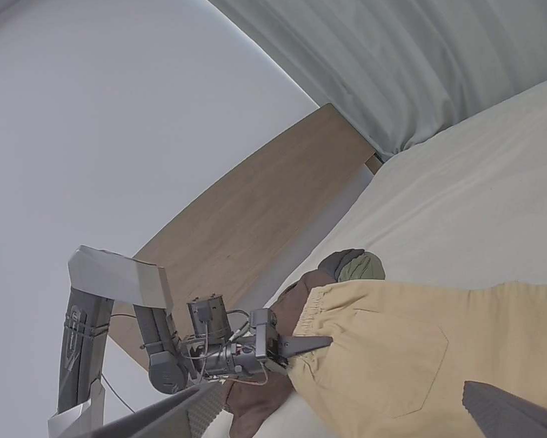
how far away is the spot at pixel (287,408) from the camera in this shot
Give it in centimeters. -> 39 cm
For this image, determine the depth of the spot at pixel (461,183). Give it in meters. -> 0.50 m
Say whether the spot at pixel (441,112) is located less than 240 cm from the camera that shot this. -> yes
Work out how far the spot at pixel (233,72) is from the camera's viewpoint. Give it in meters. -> 1.36 m
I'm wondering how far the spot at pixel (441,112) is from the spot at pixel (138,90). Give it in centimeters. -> 140 cm
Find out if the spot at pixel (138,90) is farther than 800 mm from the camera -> yes
